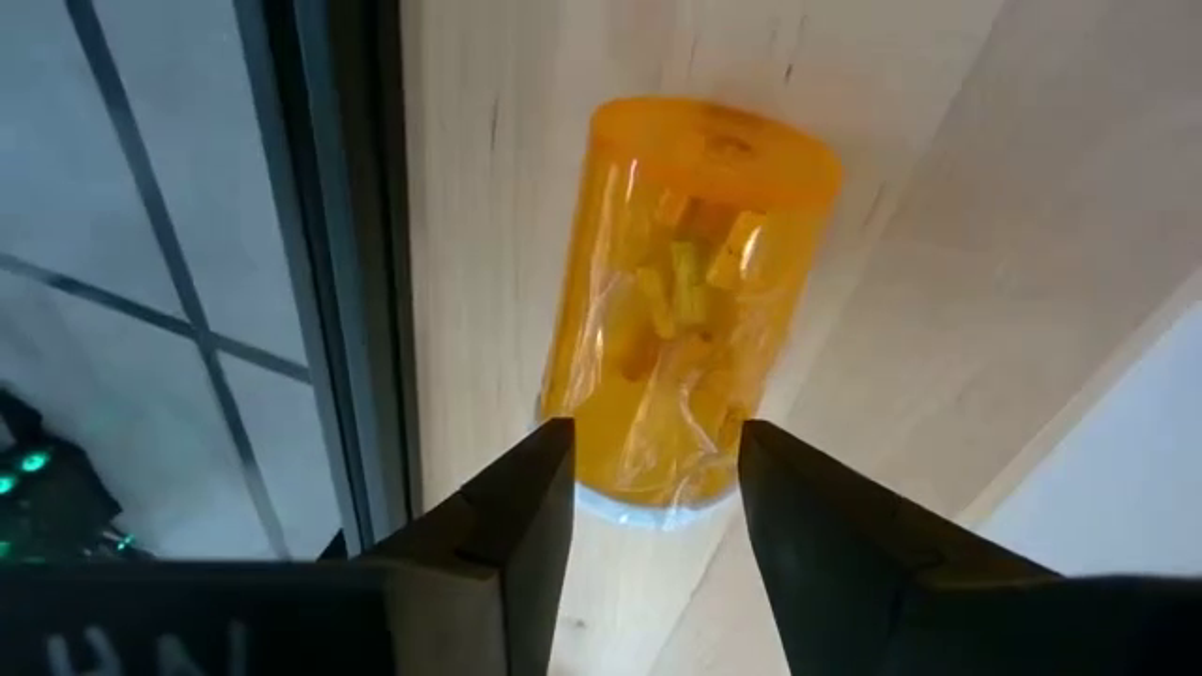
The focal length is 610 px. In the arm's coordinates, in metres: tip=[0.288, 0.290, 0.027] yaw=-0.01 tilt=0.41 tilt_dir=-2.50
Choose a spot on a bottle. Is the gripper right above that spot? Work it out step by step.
Bottle: at (686, 299)
Going straight down, the gripper lands at: (670, 428)
Error right in the image ≈ 0.000 m
Error up in the image ≈ 0.025 m
Image right, in the arm's axes = (cos(yaw), sin(yaw)) = (cos(-0.01), sin(-0.01)) = (1.000, -0.010)
Image up, in the arm's axes = (-sin(yaw), cos(yaw)) = (0.010, 1.000)
Move = error right · image right + error up · image up = 0.000 · (1.000, -0.010) + 0.025 · (0.010, 1.000) = (0.000, 0.025) m
Goal = tip + move = (0.288, 0.290) + (0.000, 0.025) = (0.288, 0.315) m
Distance to move = √(0.000² + 0.025²) = 0.025 m
Lined up (within 0.02 m)? 0.025 ≥ 0.02, so no
